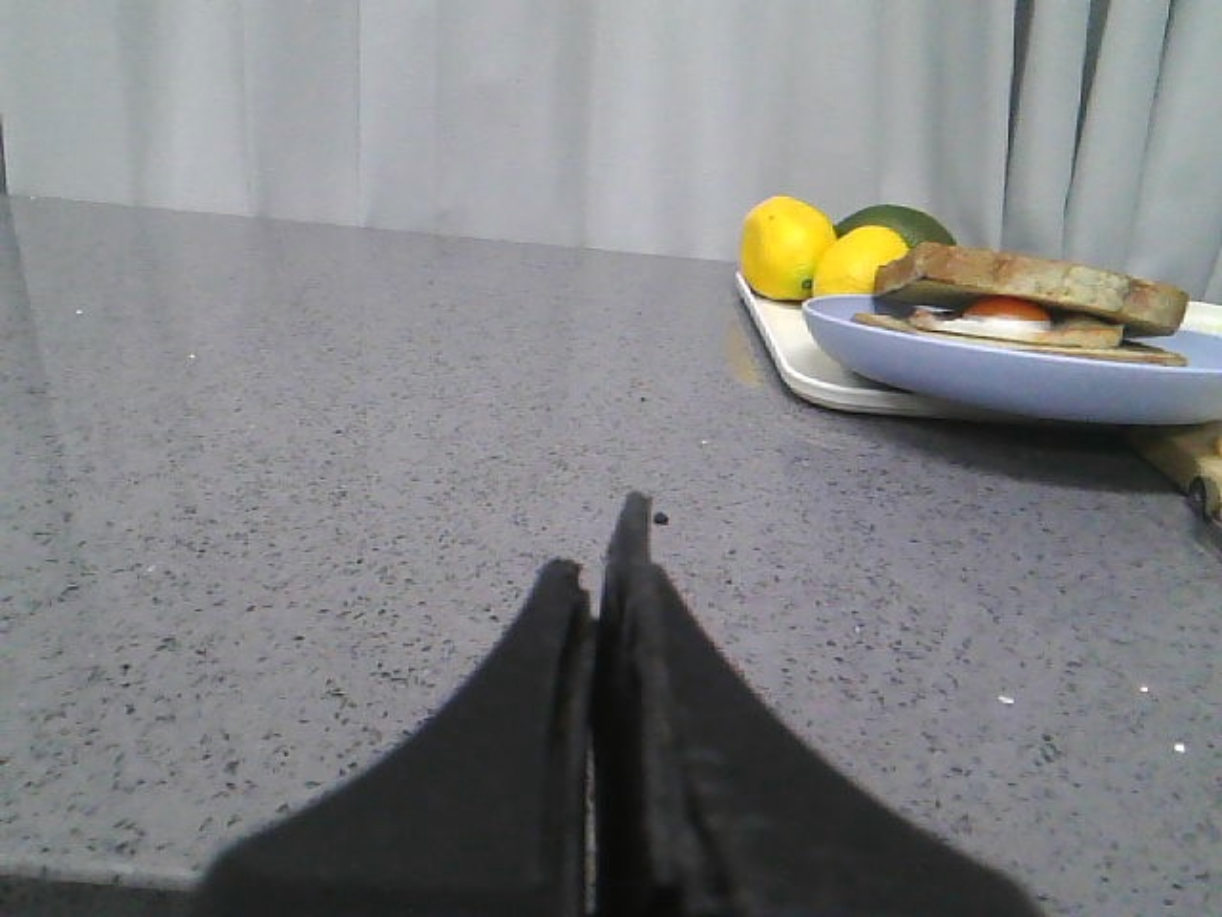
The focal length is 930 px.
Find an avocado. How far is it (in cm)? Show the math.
Location: (898, 218)
Edges: (846, 217), (951, 234)
Span in the image = √((951 − 846)² + (234 − 217)²) = 106 px
Real span ≈ 7.2 cm
Depth = focal length × real span ÷ span in the image = 930 × 7.2 ÷ 106 = 63.2 cm
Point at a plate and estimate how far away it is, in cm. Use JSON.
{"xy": [1012, 379], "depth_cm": 38.8}
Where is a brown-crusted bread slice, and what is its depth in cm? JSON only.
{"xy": [1032, 285], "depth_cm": 45.5}
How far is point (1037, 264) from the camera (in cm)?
45.5
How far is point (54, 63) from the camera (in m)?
0.731
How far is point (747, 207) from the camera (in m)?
0.774
